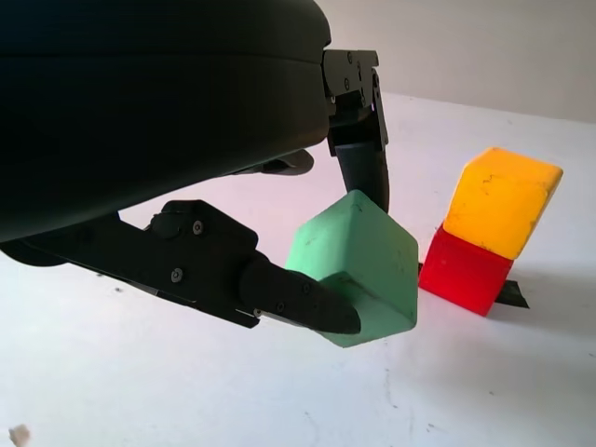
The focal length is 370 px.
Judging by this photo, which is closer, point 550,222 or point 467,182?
point 467,182

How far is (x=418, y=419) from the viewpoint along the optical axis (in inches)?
7.00

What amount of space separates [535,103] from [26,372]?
71.8 centimetres

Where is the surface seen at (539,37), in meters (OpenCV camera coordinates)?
(0.363, -0.273, 0.543)

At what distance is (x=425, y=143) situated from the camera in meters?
0.47

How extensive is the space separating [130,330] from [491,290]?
21.9 cm

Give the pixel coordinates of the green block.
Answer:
(358, 264)

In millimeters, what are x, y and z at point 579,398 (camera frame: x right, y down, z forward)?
(150, 95, 193)

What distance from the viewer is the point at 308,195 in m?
0.36

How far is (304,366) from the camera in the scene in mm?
201

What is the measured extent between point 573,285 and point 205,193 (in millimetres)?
310

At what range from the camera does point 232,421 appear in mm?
174

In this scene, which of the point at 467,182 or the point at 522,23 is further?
the point at 522,23

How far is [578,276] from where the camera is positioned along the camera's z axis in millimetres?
275

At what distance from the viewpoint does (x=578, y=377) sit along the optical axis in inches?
8.04

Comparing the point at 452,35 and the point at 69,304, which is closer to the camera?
the point at 69,304

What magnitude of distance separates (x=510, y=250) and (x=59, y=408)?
0.25 meters

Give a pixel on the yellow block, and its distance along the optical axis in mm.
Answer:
[499, 198], 201 mm

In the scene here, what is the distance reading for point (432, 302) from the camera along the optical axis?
0.802 feet
